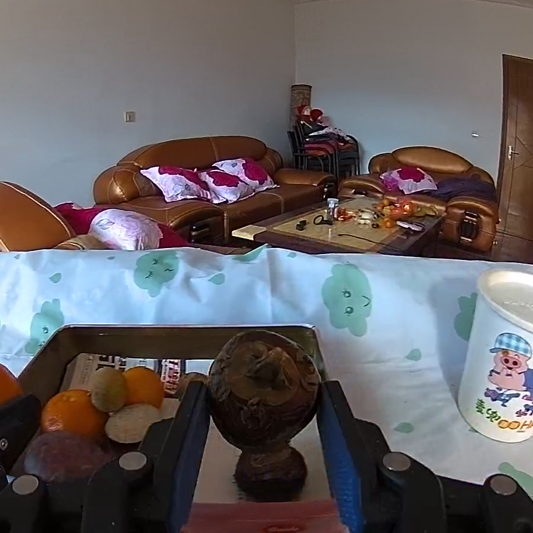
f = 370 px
A gripper closing on the brown taro-like root at (264, 382) needs an opening of about 38mm.
The segment joining the white mug at (532, 337) and the dark brown fruit at (55, 458) has a length of 257mm.
Given the dark brown fruit at (55, 458) and the white mug at (532, 337), the farther one from the lens is the white mug.
